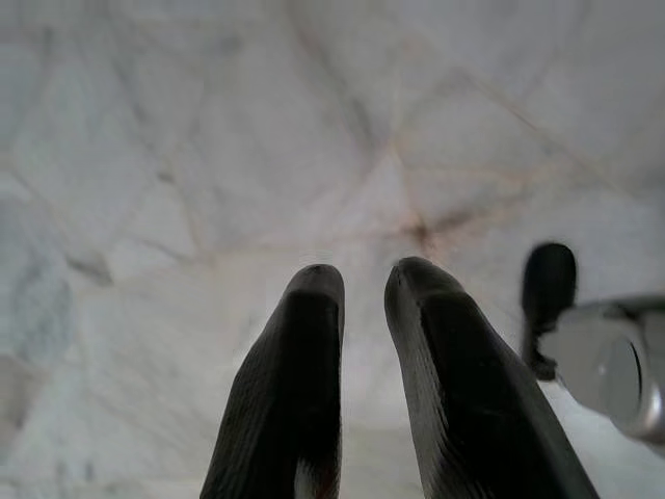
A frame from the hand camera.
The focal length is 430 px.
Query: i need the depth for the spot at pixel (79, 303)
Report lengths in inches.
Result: Close to 34.7 inches.
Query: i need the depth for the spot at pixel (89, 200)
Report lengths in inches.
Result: Close to 34.3 inches.
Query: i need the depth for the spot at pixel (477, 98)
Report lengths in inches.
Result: Close to 26.0 inches.
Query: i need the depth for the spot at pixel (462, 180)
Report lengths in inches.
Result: Close to 26.3 inches.
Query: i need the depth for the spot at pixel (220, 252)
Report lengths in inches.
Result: Close to 31.3 inches.
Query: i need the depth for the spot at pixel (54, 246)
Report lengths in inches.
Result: Close to 35.1 inches.
